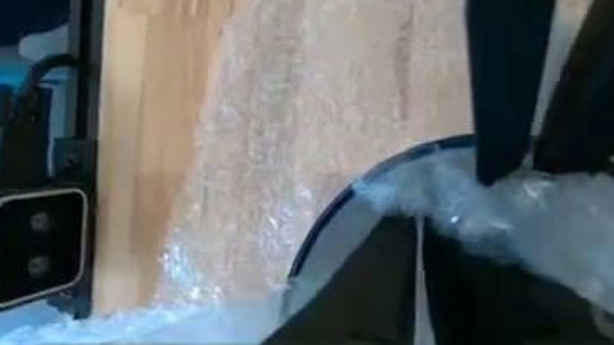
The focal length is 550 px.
camera depth of the spot at (237, 240) = 23.9 cm
farther of the spot at (420, 109) and the spot at (61, 53) = the spot at (61, 53)
the spot at (337, 56) z-depth = 21.4 cm
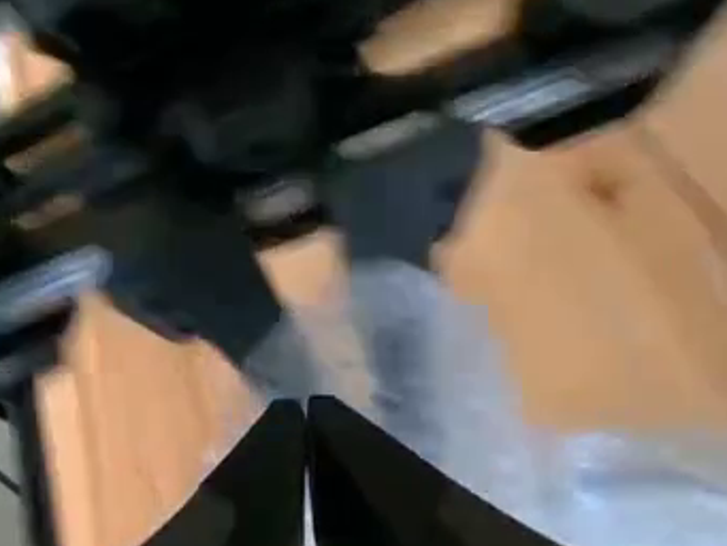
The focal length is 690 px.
camera depth of the spot at (314, 406) = 9.9 cm
the spot at (263, 120) z-depth = 12.7 cm
